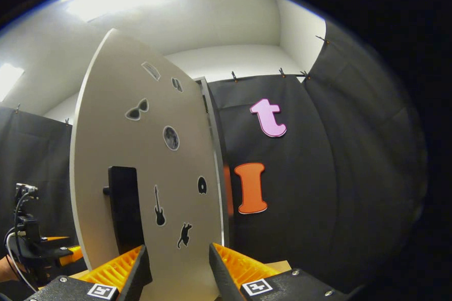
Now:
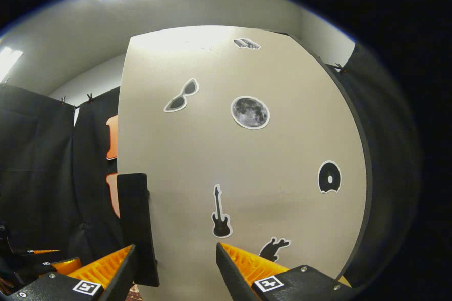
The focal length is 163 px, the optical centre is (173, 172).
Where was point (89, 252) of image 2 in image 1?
hidden
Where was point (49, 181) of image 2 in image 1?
[60, 188]
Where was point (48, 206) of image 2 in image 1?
[60, 208]
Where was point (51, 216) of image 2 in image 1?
[62, 216]
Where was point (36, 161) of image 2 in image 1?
[49, 172]
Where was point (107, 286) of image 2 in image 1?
on the gripper
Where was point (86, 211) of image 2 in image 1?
hidden
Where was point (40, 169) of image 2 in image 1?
[53, 178]
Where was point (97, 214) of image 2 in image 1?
hidden
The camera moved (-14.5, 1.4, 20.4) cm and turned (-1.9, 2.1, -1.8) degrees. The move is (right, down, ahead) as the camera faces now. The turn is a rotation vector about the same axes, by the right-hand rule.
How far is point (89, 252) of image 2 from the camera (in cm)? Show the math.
Same point in image 1: hidden, so can't triangulate
Depth ≈ 71.5 cm
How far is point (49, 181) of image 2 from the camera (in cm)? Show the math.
Same point in image 1: (60, 188)
Lens distortion: too large to triangulate
Depth ≈ 68.7 cm
